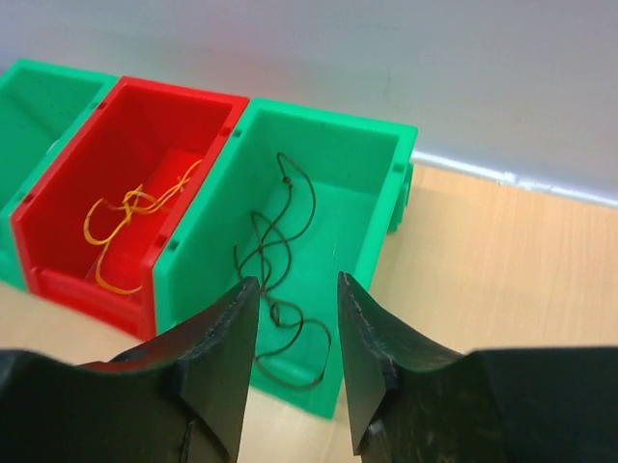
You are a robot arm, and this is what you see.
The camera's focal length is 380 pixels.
(1) Depth estimate for pixel [262, 267], please. [mm]
Solution: 293 mm
(2) I'm trying to figure out if pixel [262, 177] or pixel [365, 119] is closer to the camera. Which?
Solution: pixel [365, 119]
(3) How far would I have to move to get from pixel [0, 88] to pixel [301, 270] in a straight line in mm?
Solution: 309 mm
(4) What is the depth value of pixel [253, 80] in mm?
Solution: 330 mm
(5) What's the distance to pixel [0, 88] from the camera position in mm?
Solution: 330 mm
(6) Say the depth of pixel [317, 152]. [mm]
Solution: 286 mm
